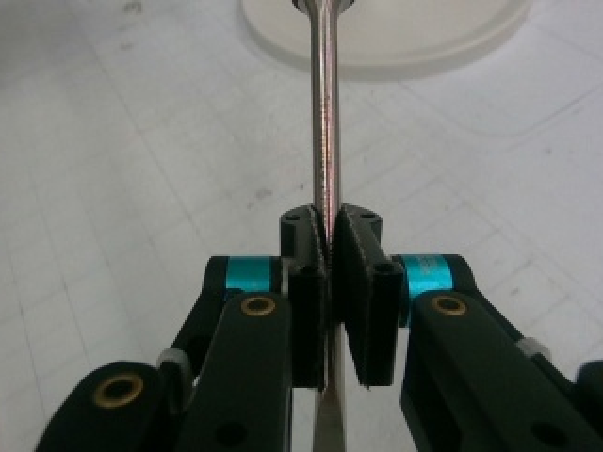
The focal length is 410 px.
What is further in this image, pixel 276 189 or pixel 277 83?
pixel 277 83

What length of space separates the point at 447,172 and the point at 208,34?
20.6 cm

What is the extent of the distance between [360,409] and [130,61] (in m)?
0.281

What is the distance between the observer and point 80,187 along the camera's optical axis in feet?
0.777

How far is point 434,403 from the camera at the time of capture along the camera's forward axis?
65 millimetres

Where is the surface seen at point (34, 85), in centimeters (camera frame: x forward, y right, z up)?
(29.6, -20.0, 10.5)

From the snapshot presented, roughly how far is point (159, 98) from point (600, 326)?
270 mm

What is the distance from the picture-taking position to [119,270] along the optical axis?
0.204 meters

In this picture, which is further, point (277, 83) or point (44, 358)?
point (277, 83)

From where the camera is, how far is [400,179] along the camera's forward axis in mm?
215

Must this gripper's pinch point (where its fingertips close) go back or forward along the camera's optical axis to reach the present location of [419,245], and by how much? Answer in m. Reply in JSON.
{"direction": "forward", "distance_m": 0.082}

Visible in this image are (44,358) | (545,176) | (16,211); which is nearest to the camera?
(44,358)

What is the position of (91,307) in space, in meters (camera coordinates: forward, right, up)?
(0.195, -0.102, -0.040)

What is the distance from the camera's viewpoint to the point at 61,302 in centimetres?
19.8

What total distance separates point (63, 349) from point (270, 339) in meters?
0.169

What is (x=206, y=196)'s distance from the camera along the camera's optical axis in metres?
0.223

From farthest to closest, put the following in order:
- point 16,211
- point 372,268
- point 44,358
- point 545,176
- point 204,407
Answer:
point 16,211, point 545,176, point 44,358, point 372,268, point 204,407

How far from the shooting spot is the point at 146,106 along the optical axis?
0.268m

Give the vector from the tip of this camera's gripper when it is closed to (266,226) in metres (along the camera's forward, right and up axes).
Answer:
(0.096, -0.022, 0.006)

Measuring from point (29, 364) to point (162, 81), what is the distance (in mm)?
193

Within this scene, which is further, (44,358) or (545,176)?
(545,176)

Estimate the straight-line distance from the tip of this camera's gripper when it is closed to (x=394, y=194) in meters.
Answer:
0.110

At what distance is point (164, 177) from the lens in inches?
9.19

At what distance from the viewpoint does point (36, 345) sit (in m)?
0.187

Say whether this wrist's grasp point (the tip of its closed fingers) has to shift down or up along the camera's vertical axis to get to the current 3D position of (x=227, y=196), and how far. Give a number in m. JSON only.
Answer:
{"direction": "up", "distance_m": 0.022}

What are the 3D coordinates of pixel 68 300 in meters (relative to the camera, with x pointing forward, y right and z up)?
(0.198, -0.116, -0.037)

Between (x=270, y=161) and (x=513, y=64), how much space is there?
15.9cm
